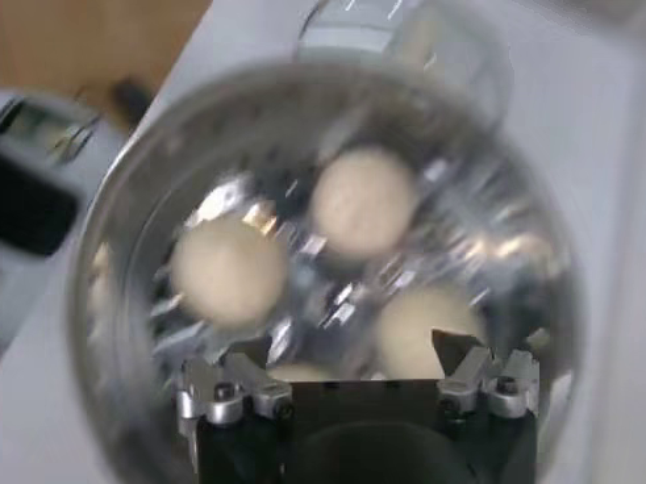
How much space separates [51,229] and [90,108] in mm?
516

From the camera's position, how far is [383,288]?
32.0 centimetres

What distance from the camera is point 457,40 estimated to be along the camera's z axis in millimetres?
596

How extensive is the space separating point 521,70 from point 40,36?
1357 millimetres

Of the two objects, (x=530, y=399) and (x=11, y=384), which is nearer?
(x=530, y=399)

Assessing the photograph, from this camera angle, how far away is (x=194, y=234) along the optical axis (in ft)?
0.97

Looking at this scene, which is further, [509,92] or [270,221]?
[509,92]

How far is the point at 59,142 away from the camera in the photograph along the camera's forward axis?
1.09 m

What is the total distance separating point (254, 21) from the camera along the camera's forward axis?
21.38 inches

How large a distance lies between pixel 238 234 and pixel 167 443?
0.14 m

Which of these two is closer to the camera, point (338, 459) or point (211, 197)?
point (338, 459)

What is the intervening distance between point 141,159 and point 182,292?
0.297ft

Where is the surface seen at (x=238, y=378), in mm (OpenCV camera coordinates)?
(-32, 52, 165)

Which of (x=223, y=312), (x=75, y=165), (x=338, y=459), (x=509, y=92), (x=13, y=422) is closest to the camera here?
(x=338, y=459)

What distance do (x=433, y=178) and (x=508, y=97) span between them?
333 mm

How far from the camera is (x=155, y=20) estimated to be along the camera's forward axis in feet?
4.52

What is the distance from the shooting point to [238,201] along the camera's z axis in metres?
0.33

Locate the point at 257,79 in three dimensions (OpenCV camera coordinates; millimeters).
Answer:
(-42, -104, 281)

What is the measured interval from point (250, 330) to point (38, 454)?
0.25 m

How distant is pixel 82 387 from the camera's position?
21.3 centimetres

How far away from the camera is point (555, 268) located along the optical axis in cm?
28.2

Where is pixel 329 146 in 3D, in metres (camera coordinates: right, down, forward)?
(0.005, -0.073, 0.334)

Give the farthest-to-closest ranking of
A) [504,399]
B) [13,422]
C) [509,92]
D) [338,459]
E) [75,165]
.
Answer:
[75,165] → [509,92] → [13,422] → [504,399] → [338,459]
